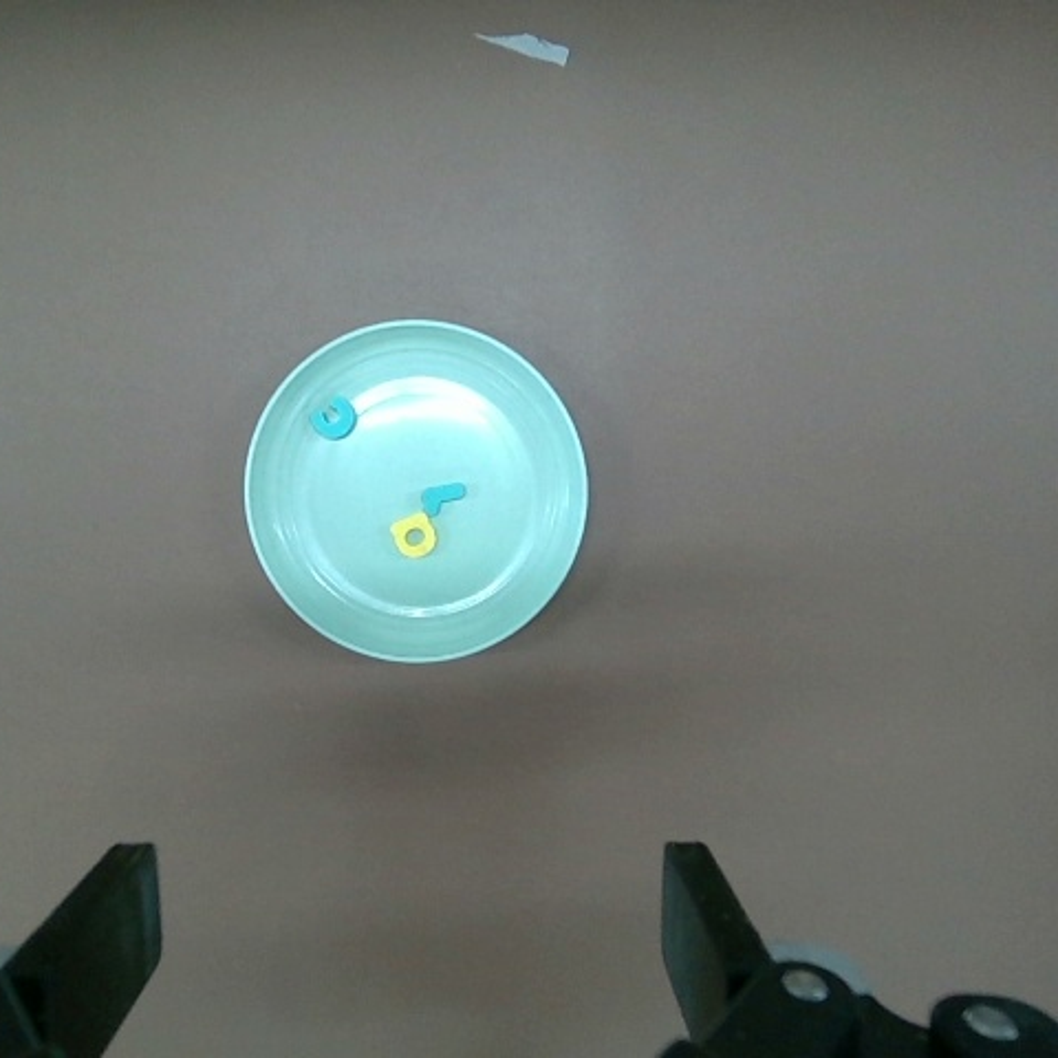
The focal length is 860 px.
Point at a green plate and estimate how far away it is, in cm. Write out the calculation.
Location: (452, 408)
Endpoints: (295, 370), (536, 611)
Span in the image = √((536 − 295)² + (611 − 370)²) = 341 px
Actual span ≈ 19.7 cm
Depth = focal length × actual span ÷ span in the image = 860 × 19.7 ÷ 341 = 49.7 cm
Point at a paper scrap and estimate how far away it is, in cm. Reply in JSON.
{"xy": [532, 45], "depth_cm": 48.6}
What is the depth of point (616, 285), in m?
0.50
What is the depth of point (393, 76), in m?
0.49
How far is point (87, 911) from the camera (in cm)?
12.4
